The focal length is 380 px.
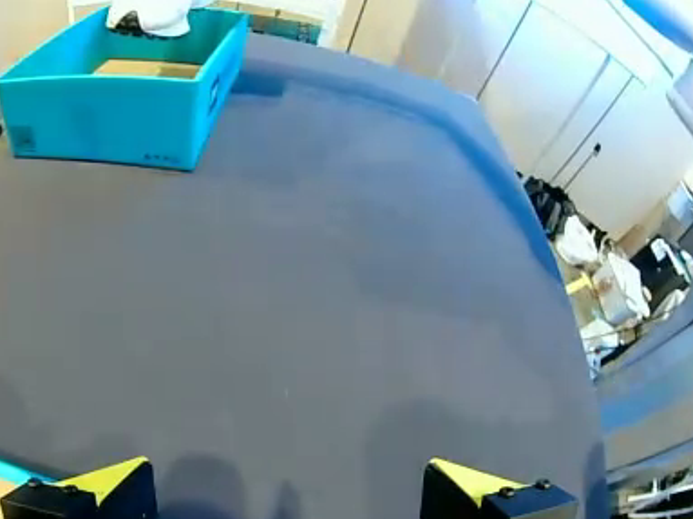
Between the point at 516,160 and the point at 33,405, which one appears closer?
the point at 33,405

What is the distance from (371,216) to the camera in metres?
0.537

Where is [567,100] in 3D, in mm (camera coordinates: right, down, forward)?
(1408, -1047, 1982)

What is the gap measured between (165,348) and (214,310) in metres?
0.065

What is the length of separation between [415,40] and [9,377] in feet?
7.582

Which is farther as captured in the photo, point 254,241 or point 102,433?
point 254,241

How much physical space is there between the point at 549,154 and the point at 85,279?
2.681 m

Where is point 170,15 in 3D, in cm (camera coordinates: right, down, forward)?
(-20.7, -33.0, 38.6)

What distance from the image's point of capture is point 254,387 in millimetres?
330

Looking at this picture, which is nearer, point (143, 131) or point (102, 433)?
point (102, 433)

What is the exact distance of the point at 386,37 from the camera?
1988mm

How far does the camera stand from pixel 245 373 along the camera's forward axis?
0.336 metres

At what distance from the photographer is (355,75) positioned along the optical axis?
874 mm

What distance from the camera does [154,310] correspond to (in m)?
0.343

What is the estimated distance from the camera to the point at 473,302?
50.0 centimetres

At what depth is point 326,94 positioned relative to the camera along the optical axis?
29.29 inches

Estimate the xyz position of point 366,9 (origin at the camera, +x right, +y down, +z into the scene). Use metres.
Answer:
(0.167, -1.456, 1.880)

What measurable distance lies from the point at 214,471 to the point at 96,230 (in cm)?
30.1

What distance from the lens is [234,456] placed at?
285 millimetres

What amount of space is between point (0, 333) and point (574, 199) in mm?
3052

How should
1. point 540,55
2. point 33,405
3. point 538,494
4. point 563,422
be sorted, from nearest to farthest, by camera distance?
point 538,494
point 33,405
point 563,422
point 540,55

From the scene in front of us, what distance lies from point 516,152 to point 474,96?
0.496m

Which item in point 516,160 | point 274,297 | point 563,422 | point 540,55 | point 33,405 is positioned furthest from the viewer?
point 516,160
